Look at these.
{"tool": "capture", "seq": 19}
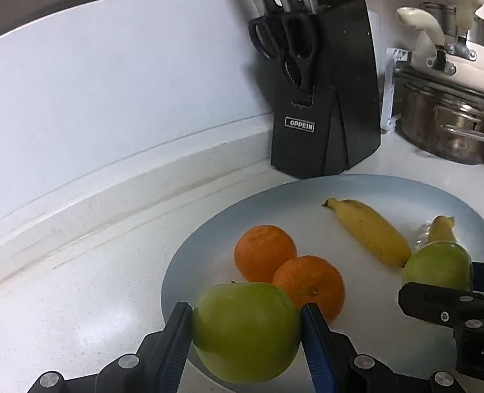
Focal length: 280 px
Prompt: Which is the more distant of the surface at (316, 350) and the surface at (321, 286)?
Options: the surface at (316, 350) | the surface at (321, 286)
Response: the surface at (321, 286)

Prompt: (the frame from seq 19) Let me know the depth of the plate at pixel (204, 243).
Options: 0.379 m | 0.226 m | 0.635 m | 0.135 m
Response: 0.226 m

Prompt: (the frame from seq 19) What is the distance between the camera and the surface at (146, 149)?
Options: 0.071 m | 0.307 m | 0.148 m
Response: 0.307 m

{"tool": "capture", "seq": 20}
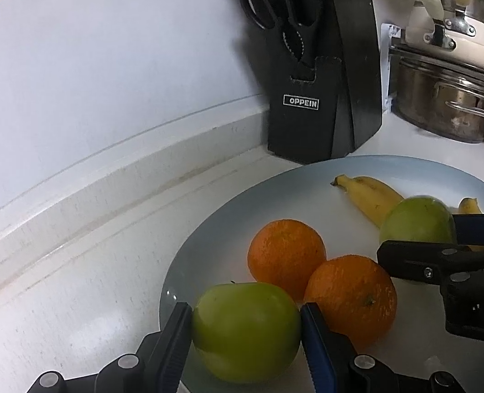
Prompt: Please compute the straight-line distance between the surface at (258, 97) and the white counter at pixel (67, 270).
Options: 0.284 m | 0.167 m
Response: 0.284 m

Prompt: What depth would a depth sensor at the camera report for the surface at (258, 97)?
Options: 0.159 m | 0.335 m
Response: 0.335 m

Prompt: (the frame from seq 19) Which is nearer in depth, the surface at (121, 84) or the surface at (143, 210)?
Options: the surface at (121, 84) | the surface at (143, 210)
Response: the surface at (121, 84)

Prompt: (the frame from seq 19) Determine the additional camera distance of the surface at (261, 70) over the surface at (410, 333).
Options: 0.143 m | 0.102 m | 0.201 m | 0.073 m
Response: 0.201 m

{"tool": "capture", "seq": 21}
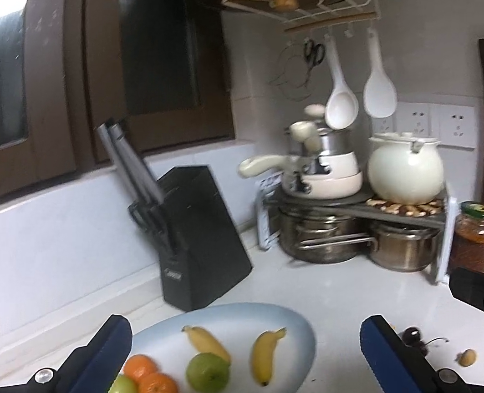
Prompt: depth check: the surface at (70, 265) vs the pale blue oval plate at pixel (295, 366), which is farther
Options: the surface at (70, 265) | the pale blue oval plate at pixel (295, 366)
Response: the surface at (70, 265)

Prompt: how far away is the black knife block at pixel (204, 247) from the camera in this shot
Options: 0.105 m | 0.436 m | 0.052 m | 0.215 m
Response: 0.436 m

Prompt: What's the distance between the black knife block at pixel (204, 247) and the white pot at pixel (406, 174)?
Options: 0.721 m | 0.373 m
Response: 0.373 m

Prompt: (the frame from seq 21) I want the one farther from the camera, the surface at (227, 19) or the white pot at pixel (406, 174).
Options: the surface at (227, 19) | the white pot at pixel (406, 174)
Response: the surface at (227, 19)

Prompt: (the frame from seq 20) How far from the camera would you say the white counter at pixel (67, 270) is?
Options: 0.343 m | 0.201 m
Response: 0.201 m

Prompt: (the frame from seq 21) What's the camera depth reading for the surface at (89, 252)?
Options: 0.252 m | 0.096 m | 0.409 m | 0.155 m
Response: 0.409 m

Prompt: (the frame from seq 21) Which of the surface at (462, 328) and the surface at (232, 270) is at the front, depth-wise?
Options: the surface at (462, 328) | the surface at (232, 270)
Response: the surface at (462, 328)

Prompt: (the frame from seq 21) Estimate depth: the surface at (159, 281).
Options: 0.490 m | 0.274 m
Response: 0.490 m

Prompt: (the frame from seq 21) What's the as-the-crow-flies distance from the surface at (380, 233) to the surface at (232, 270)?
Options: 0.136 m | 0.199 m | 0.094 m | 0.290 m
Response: 0.290 m

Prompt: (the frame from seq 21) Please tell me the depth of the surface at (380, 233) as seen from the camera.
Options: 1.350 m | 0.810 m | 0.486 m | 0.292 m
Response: 0.486 m

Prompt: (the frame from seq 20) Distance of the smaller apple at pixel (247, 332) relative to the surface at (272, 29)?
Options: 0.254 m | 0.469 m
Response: 0.254 m

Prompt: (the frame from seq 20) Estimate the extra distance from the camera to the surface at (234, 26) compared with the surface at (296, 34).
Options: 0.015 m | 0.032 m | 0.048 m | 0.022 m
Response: 0.048 m

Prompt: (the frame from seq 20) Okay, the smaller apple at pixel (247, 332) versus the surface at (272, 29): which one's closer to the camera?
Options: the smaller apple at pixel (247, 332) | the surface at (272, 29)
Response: the smaller apple at pixel (247, 332)

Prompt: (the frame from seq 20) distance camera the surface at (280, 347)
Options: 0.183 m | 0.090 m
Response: 0.090 m

